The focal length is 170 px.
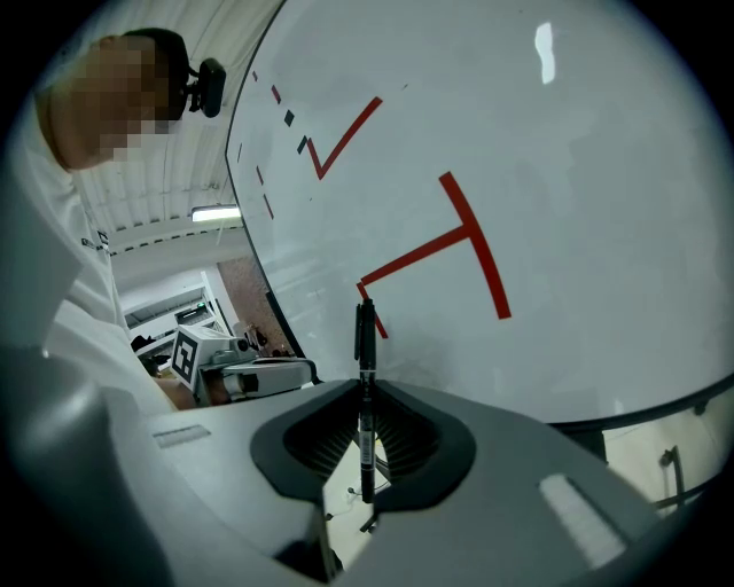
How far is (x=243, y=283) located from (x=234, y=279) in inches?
21.98

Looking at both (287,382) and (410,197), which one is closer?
(410,197)

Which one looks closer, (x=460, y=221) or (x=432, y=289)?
(x=460, y=221)

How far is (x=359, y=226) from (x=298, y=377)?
0.583ft

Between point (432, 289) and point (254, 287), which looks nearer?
point (432, 289)

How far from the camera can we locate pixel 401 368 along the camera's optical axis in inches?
8.74

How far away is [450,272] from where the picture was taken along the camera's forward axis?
13.7 centimetres

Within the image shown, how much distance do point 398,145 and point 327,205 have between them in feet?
0.372

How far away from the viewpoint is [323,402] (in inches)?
2.92

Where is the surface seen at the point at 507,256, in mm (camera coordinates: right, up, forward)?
(100, 27, 103)

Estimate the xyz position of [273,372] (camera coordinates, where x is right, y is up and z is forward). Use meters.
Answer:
(-0.100, -0.084, 0.160)

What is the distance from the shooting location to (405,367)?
217 millimetres

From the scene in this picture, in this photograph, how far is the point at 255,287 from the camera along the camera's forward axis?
13.017 feet

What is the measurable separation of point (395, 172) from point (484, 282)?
12.0 cm

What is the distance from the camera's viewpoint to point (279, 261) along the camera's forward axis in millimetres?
360

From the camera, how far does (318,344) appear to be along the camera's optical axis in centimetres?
37.7

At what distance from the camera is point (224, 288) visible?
4518 mm

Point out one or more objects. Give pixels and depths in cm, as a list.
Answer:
- whiteboard marker (365,390): 10.8 cm
